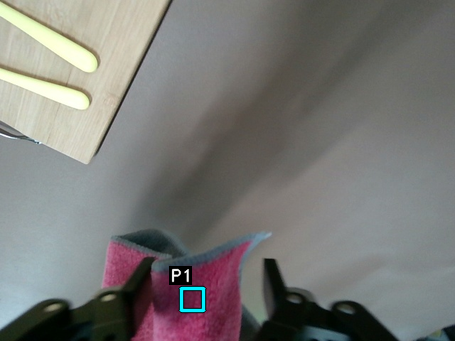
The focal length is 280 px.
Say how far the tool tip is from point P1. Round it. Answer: approximately 1 inch
